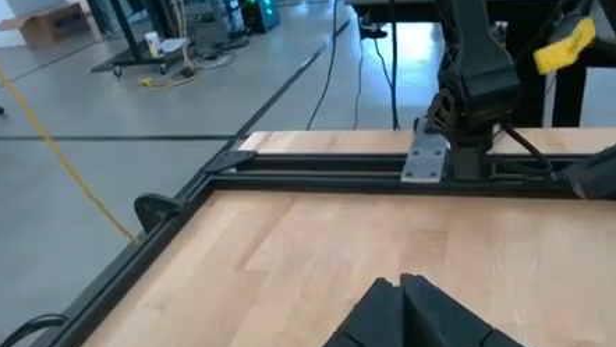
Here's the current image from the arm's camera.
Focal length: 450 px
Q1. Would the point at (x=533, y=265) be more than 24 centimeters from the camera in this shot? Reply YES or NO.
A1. YES

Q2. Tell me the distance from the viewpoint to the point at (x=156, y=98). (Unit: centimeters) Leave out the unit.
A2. 393.3

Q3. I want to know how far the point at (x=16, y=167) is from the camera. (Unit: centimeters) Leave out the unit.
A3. 324.2

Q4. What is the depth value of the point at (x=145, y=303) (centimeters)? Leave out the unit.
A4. 50.3

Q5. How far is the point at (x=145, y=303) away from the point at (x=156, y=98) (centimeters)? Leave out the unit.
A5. 367.0

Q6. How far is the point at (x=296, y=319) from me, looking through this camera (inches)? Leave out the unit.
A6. 17.1

